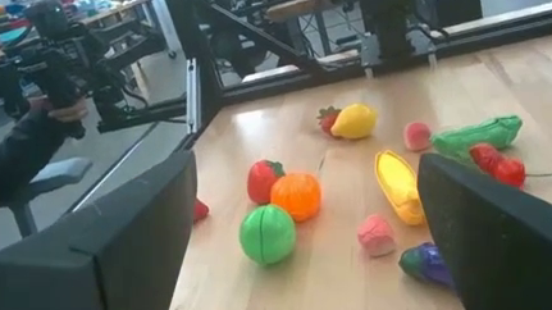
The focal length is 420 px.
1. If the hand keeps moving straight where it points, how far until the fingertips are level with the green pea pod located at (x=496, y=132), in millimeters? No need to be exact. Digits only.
284
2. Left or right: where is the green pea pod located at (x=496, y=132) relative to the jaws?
right
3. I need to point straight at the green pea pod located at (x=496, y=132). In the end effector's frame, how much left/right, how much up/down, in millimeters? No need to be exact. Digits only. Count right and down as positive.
(210, 114)
